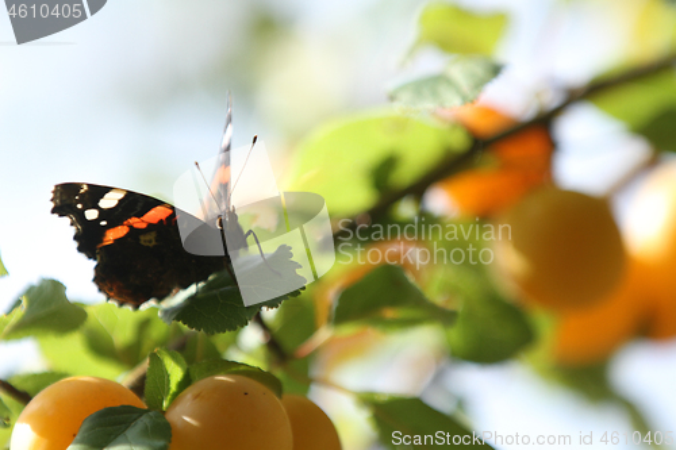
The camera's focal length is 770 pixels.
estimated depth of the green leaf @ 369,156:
18 cm.
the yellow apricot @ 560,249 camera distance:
17 cm.
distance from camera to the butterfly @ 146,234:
13 cm.
